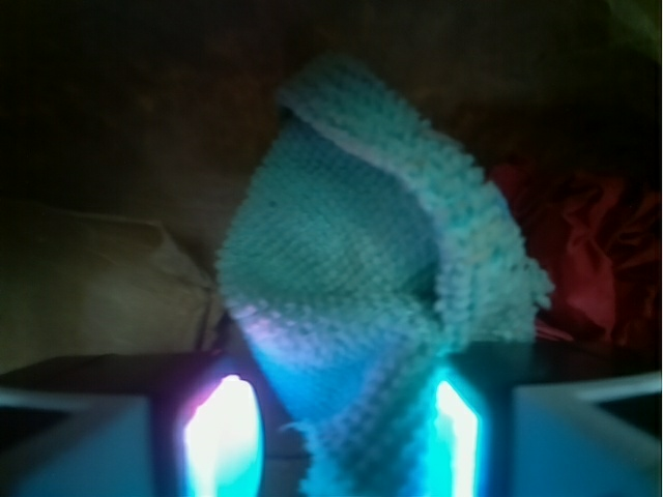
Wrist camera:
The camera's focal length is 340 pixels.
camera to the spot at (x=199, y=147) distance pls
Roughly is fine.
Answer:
The depth is 8 centimetres.
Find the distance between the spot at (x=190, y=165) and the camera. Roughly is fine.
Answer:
8 centimetres, roughly.
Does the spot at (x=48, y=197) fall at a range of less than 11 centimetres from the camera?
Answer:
Yes.
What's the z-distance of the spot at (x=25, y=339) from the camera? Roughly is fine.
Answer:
7 centimetres from the camera.
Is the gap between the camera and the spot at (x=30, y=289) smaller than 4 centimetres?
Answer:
No.
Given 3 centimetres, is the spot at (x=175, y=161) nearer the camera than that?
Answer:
No.
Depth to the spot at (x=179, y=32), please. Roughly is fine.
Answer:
Looks like 7 centimetres.
